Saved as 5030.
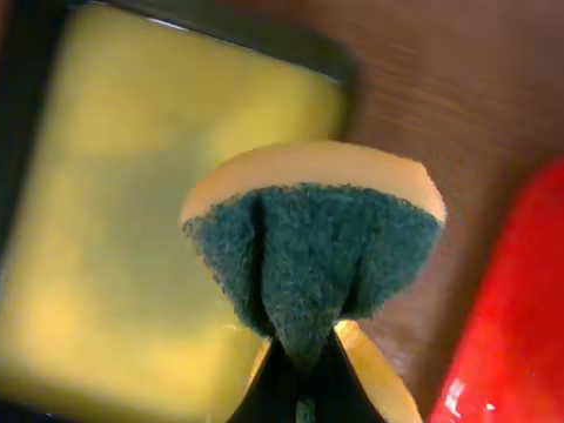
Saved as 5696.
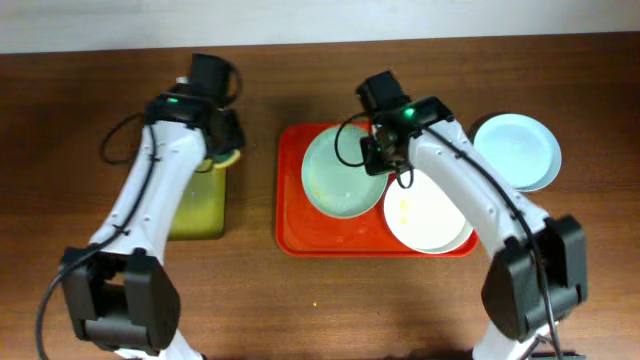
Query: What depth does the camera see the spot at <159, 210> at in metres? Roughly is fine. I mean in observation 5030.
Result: 0.24
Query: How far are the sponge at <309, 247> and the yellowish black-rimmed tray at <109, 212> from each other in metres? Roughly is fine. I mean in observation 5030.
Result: 0.21
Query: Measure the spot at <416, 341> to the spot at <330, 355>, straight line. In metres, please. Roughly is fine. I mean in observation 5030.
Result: 0.19
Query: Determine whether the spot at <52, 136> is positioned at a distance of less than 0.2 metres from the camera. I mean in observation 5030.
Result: no
